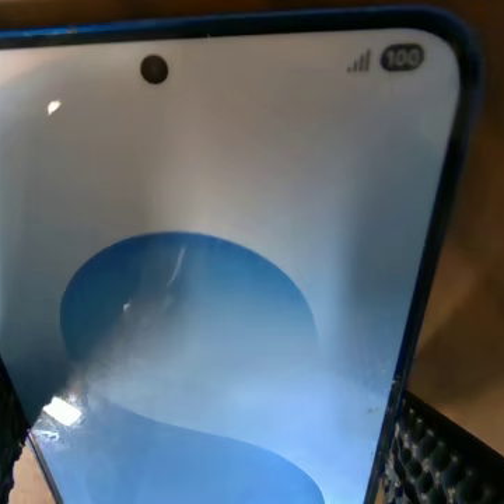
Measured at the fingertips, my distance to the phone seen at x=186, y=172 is 5.6 centimetres.
